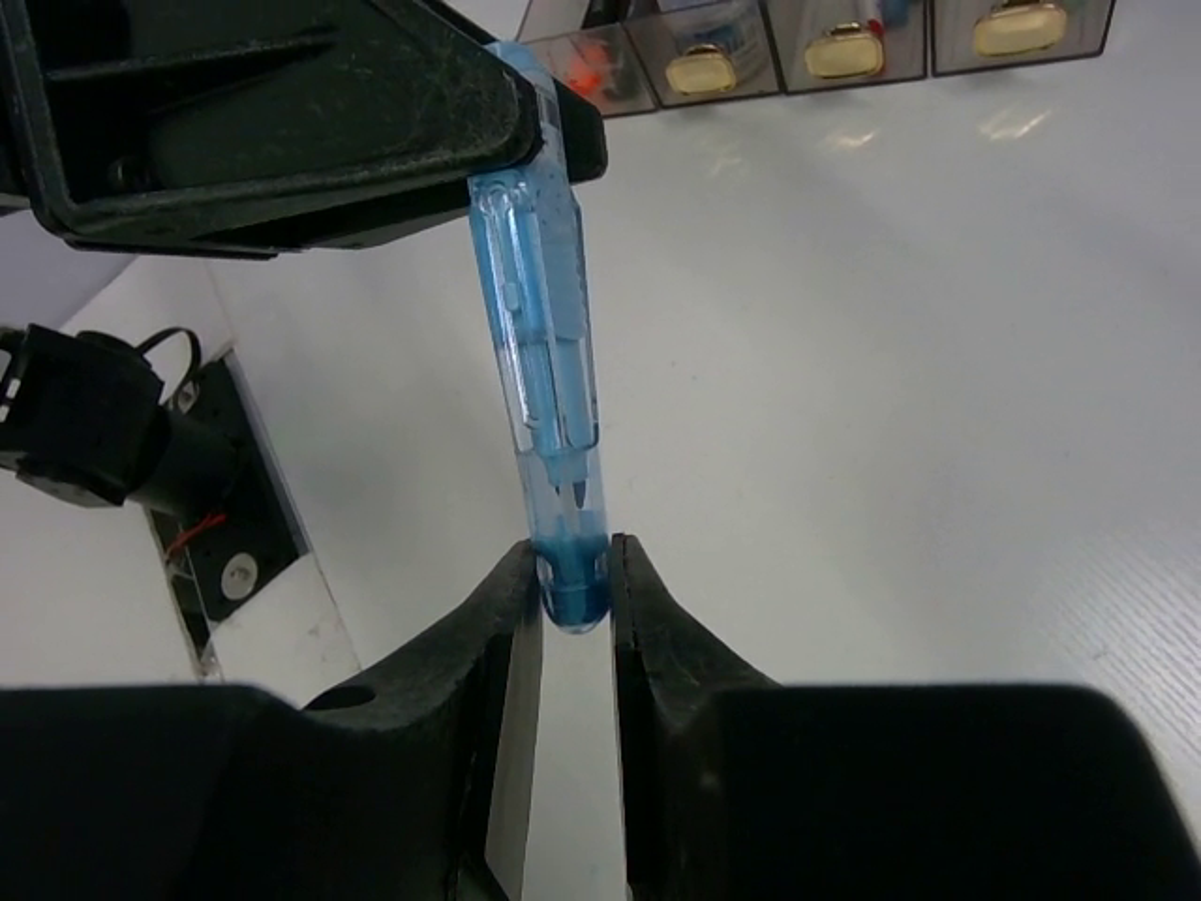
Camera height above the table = 33.5 cm
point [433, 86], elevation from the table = 26.7 cm
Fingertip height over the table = 20.4 cm
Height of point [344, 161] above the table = 26.5 cm
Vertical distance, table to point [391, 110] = 26.7 cm
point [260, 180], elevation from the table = 26.8 cm
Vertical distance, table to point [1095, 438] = 0.0 cm
